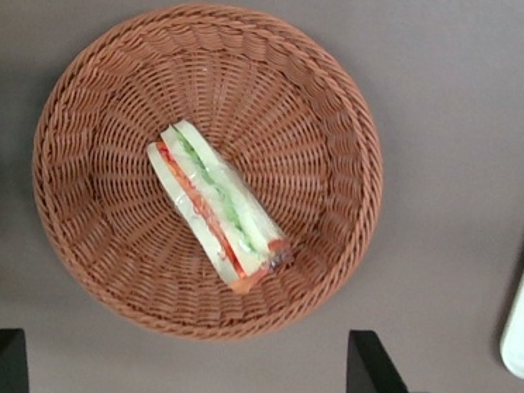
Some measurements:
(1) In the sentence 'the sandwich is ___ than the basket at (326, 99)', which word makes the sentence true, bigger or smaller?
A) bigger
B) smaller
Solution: B
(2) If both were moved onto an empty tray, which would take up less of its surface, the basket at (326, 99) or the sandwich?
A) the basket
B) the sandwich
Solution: B
